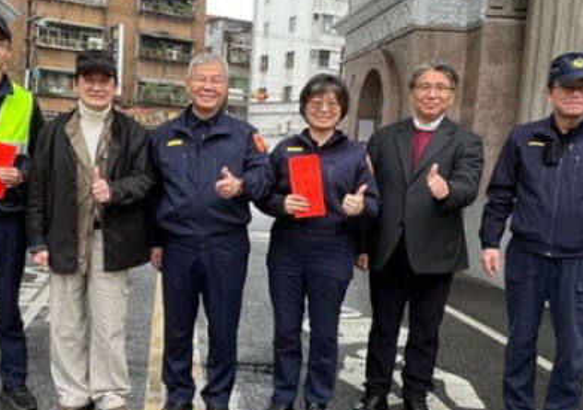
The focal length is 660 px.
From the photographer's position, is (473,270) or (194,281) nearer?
(194,281)

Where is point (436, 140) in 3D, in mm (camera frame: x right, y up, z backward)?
(828, 379, -4085)

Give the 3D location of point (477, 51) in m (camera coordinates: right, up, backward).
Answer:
(2.49, 2.11, -9.61)

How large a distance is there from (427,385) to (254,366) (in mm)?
1408

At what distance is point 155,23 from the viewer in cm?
4912

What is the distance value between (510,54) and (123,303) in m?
7.40

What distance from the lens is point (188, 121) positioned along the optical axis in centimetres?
382

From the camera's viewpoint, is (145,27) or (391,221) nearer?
(391,221)

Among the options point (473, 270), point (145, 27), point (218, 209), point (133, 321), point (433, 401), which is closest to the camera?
point (218, 209)

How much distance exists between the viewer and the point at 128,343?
5389 mm

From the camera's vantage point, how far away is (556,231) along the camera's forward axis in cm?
399

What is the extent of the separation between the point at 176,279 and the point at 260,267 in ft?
18.5

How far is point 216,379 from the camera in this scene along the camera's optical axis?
391cm

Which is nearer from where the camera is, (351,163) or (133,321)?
(351,163)

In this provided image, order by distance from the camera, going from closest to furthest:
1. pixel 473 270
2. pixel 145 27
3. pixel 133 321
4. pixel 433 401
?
pixel 433 401, pixel 133 321, pixel 473 270, pixel 145 27

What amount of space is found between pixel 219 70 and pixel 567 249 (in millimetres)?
2187

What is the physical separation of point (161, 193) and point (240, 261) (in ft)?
2.04

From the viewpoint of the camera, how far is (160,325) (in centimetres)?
600

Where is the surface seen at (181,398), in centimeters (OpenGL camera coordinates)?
(-67, -116, -390)

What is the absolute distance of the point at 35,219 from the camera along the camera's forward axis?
365cm

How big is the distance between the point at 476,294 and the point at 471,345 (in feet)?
7.77

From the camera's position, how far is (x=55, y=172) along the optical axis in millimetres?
3640

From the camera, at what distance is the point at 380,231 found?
161 inches
